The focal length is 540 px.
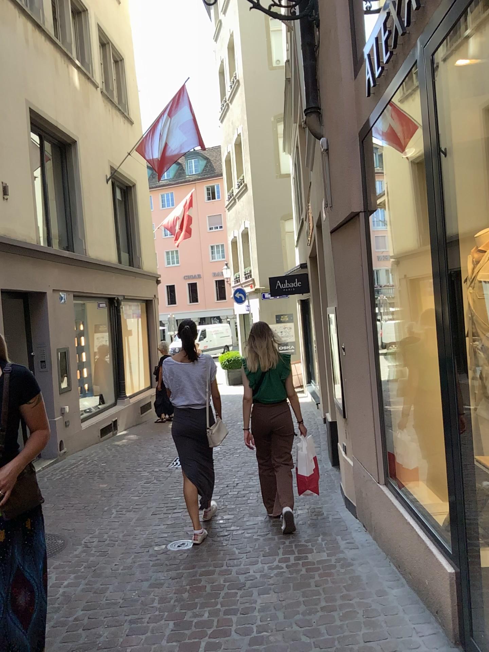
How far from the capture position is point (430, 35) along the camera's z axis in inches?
83.1

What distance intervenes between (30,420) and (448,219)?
1886 millimetres

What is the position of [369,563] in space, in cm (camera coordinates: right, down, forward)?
(73, 142, 323)

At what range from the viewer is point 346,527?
3.95 m

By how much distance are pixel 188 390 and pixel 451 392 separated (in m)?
2.35

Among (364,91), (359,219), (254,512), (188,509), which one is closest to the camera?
(364,91)

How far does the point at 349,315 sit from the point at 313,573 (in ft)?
5.30

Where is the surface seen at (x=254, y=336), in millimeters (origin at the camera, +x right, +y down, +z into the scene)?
(71, 93, 4176)

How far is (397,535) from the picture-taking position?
9.84 feet

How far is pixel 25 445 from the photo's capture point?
7.31 ft

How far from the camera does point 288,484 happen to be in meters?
4.11

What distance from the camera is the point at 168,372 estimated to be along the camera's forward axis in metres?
4.16

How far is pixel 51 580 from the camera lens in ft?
11.7

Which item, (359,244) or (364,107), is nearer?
(364,107)

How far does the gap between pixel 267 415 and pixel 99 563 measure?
1590mm

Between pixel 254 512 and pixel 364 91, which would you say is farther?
pixel 254 512

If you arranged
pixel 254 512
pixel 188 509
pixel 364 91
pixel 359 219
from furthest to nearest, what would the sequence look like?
pixel 254 512
pixel 188 509
pixel 359 219
pixel 364 91

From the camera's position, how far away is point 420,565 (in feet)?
8.71

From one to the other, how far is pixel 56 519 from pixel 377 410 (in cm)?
314

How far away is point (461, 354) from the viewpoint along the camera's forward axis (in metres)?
2.11

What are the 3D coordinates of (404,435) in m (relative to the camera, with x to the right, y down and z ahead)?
(1.27, 0.89, 4.35)

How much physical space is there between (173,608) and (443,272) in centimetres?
228
